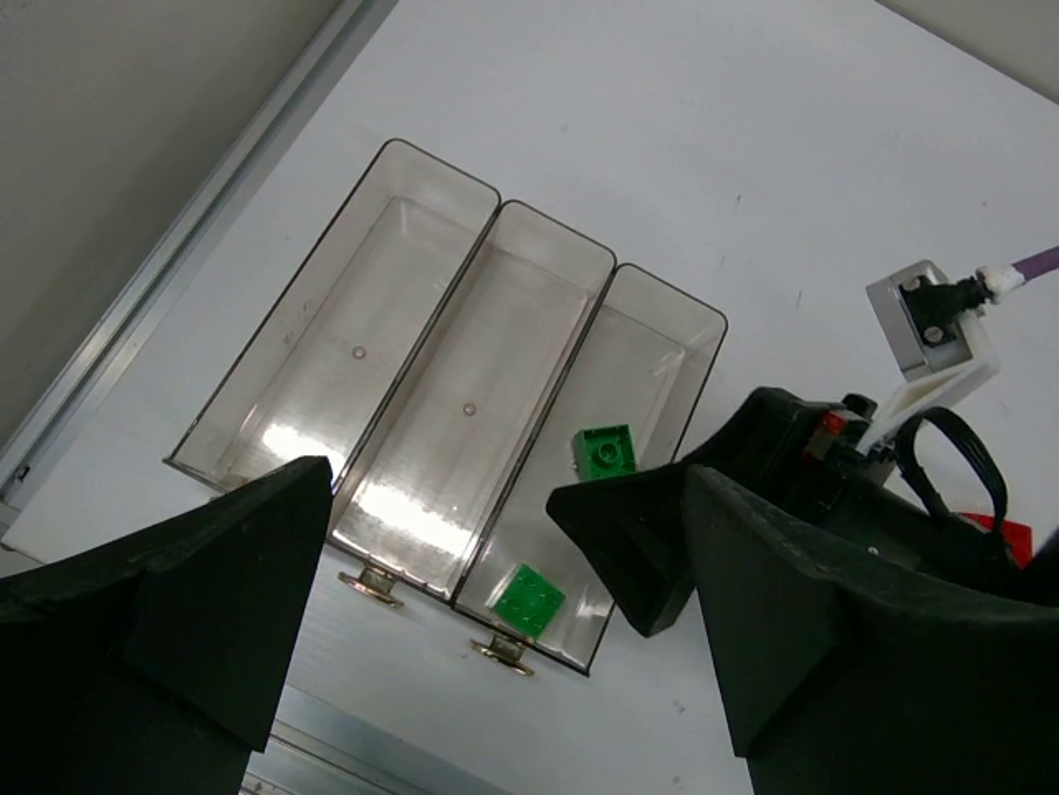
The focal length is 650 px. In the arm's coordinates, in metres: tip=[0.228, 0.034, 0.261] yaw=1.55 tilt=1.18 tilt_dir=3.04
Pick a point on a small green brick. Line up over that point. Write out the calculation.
Small green brick: pixel (531, 600)
Going straight down, the gripper lands at: (438, 548)
Offset right in the image ≈ 0.053 m
Offset up in the image ≈ -0.029 m
Image right, in the arm's axes = (cos(yaw), sin(yaw)) = (cos(1.55), sin(1.55)) = (0.021, 1.000)
Image up, in the arm's axes = (-sin(yaw), cos(yaw)) = (-1.000, 0.021)
Move = offset right × image right + offset up × image up = 0.053 × (0.021, 1.000) + (-0.029) × (-1.000, 0.021) = (0.030, 0.052) m
Goal = tip + move = (0.228, 0.034) + (0.030, 0.052) = (0.258, 0.086) m
Length of the move = √(0.030² + 0.052²) = 0.060 m
Lined up before the move (within 0.02 m)? 0.060 ≥ 0.02, so no
